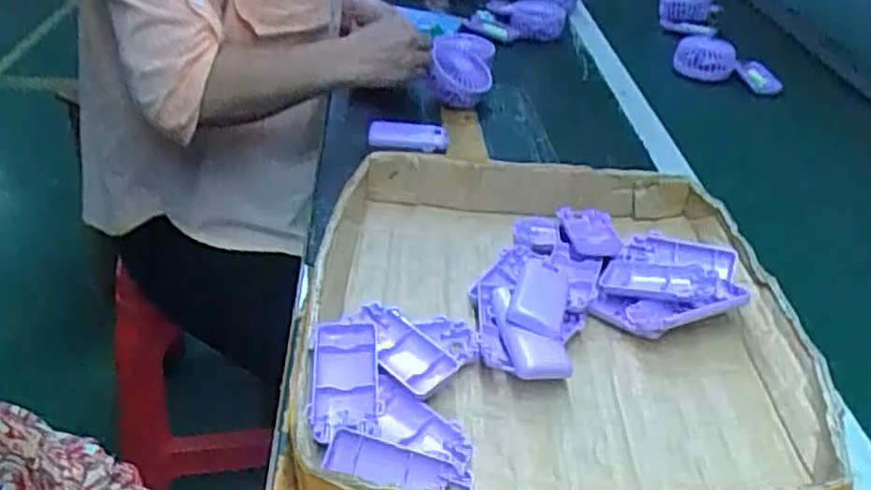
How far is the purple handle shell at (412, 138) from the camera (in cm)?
89.0
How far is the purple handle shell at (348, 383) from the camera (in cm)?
51.5
